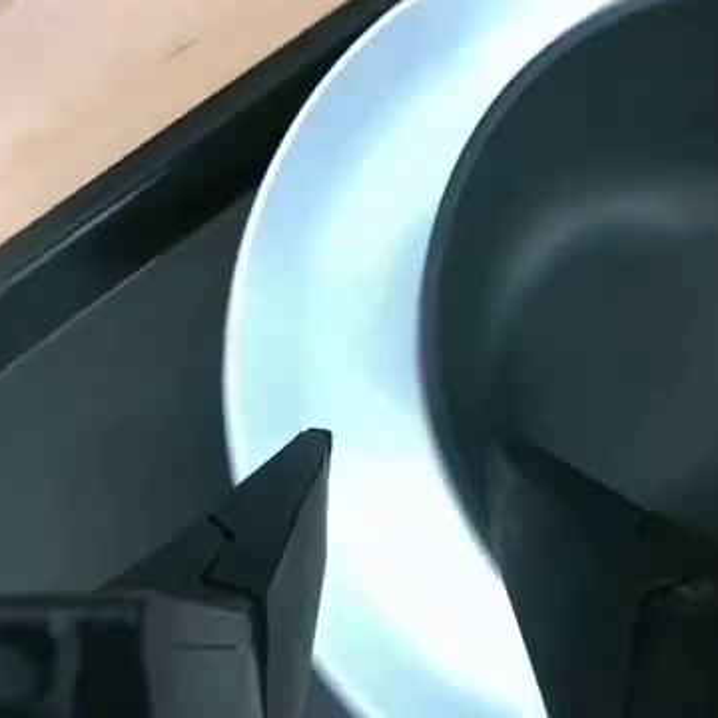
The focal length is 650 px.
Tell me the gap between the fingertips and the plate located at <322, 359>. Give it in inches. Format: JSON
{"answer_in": 3.0}
